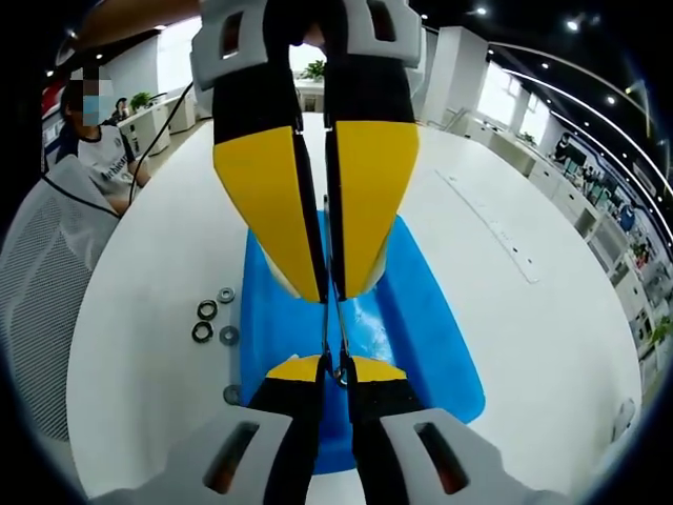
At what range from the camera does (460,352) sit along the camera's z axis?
105mm

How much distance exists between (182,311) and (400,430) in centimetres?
18.2

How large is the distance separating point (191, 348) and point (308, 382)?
4.56 inches

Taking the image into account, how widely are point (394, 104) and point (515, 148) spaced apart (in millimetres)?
3293

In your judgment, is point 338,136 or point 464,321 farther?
point 464,321

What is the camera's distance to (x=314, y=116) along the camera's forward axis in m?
0.616

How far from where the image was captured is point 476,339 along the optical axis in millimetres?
166

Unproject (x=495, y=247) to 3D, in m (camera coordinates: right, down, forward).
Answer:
(0.225, -0.014, 0.261)

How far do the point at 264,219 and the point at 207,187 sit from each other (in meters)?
0.304

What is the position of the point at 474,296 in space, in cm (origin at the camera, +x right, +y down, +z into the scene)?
(14.3, 4.1, 20.0)

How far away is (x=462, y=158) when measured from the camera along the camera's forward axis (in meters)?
0.526

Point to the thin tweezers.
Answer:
(334,330)

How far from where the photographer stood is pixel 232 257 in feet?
0.652

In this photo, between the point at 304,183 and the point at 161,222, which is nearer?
the point at 304,183

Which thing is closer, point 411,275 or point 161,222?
point 411,275

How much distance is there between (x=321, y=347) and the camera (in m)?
0.149

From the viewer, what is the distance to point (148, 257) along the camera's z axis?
0.596ft

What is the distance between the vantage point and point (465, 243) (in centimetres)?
25.6

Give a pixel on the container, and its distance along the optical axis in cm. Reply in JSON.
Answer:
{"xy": [421, 326], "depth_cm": 14.3}
